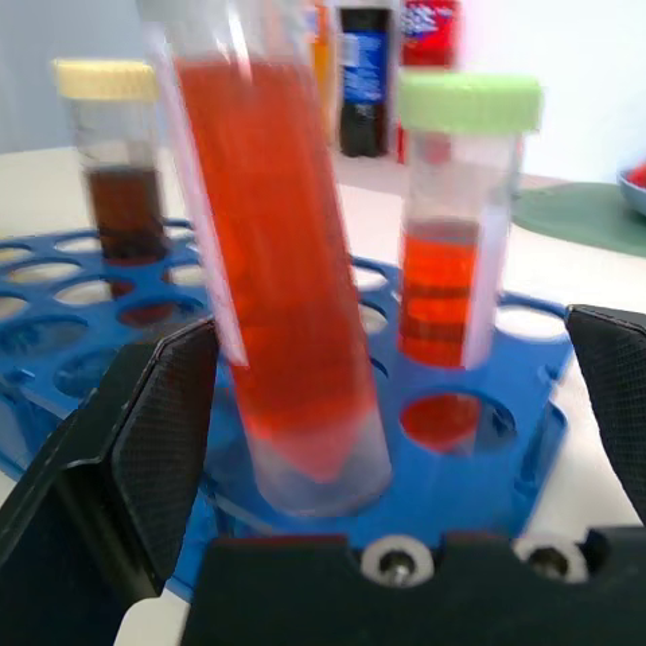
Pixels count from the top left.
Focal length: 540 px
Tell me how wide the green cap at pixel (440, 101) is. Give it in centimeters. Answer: Somewhere near 1.3 cm.
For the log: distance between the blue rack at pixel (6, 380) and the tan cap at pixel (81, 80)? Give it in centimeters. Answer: Just about 10.7 cm.
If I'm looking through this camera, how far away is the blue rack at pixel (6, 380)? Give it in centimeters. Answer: Around 13.8 cm.
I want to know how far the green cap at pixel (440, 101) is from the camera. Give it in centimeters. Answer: It's 12.0 cm away.
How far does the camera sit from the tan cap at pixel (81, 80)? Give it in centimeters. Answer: It's roughly 18.2 cm from the lens.
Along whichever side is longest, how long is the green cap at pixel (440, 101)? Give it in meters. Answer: Around 0.033 m long.
